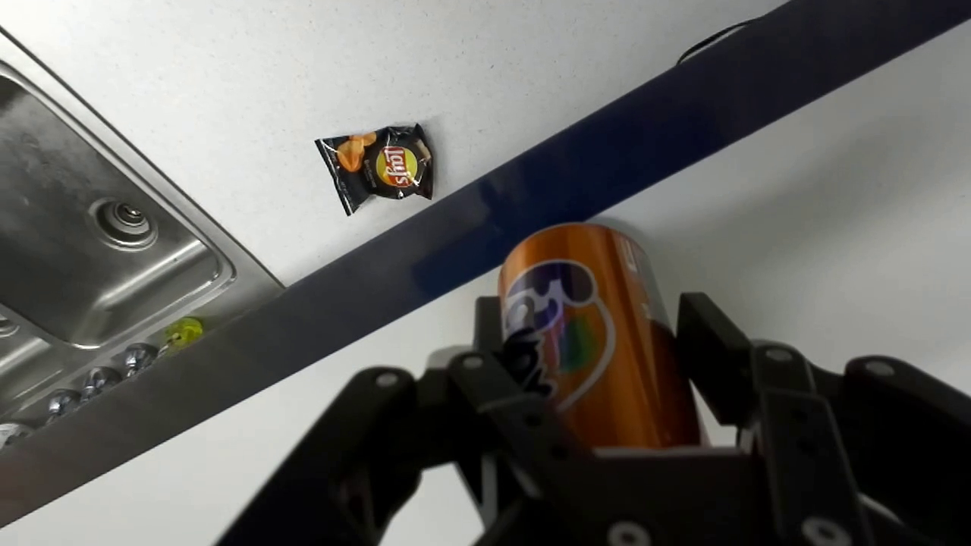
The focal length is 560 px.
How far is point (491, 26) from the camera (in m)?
0.77
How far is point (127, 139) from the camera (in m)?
0.81
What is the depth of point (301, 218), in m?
0.91
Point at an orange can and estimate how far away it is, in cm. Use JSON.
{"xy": [578, 290], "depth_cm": 15.7}
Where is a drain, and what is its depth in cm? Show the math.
Pixel: (126, 228)
Edge pixels: (95, 224), (153, 224)
Apparent size = 153 - 95 = 58 px
Real size ≈ 9.3 cm
Depth = focal length · real size / apparent size = 560 · 9.3 / 58 = 89.8 cm
